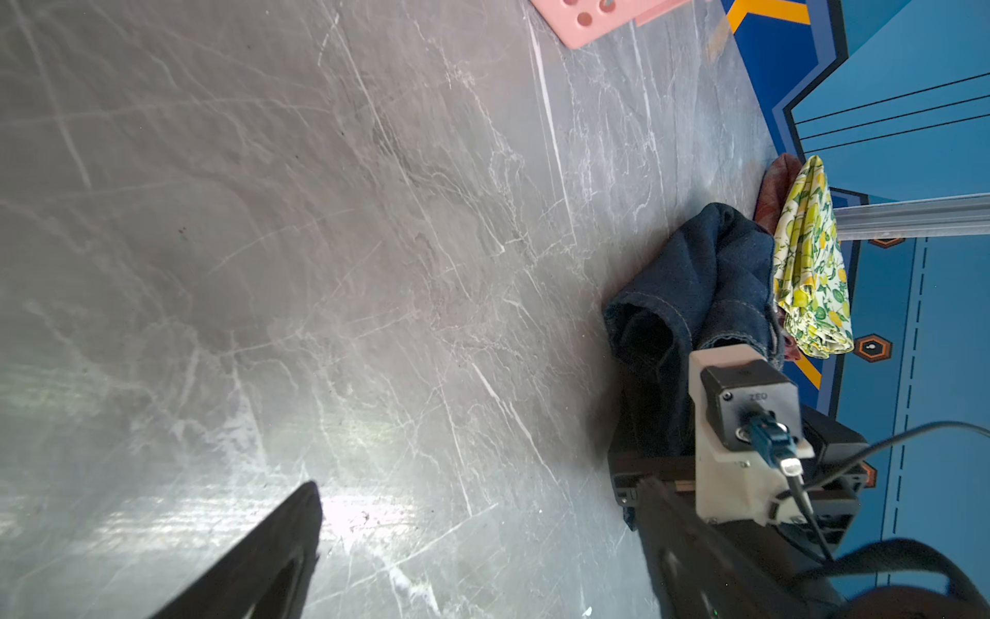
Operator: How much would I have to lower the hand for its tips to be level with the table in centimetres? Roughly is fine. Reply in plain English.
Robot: The drop is 9 cm.
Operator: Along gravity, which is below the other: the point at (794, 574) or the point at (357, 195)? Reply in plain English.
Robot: The point at (357, 195) is lower.
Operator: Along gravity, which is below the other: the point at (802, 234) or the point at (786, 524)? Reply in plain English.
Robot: The point at (802, 234) is lower.
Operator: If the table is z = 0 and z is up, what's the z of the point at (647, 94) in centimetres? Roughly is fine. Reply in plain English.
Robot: Its height is 0 cm.
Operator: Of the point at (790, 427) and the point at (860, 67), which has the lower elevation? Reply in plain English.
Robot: The point at (860, 67) is lower.
